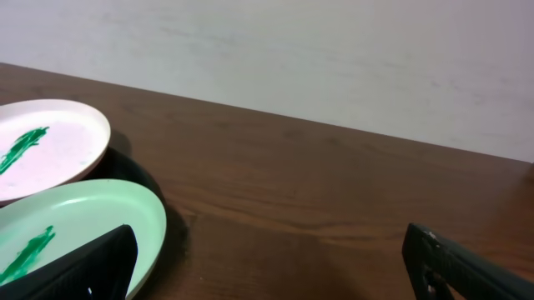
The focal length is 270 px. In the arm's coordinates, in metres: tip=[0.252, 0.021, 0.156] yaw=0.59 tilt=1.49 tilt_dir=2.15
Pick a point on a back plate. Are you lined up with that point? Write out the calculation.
Back plate: pixel (46, 146)
Spot straight below the gripper: below the picture
Error right in the picture: about -0.274 m
Error up in the picture: about 0.240 m
Picture right, in the arm's axes = (cos(yaw), sin(yaw)) = (cos(0.59), sin(0.59)) = (0.831, 0.556)
Picture up, in the arm's axes = (-sin(yaw), cos(yaw)) = (-0.556, 0.831)
Move = error right * picture right + error up * picture up = -0.274 * (0.831, 0.556) + 0.240 * (-0.556, 0.831) = (-0.361, 0.047) m
Target = tip + move = (0.252, 0.021) + (-0.361, 0.047) = (-0.109, 0.068) m
Distance to move = sqrt((-0.361)^2 + 0.047^2) = 0.364 m
Lined up (within 0.02 m)? 0.364 >= 0.02, so no
